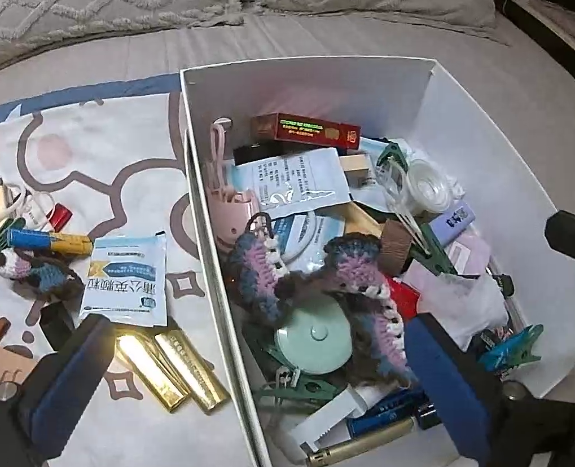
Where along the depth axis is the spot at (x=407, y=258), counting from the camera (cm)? about 26.7cm
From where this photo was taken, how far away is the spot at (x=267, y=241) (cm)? about 22.8cm
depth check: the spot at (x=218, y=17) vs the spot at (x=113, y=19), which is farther the spot at (x=218, y=17)
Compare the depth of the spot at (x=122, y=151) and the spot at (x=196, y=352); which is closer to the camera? the spot at (x=196, y=352)
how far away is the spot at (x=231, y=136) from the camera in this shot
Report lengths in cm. about 31.5cm
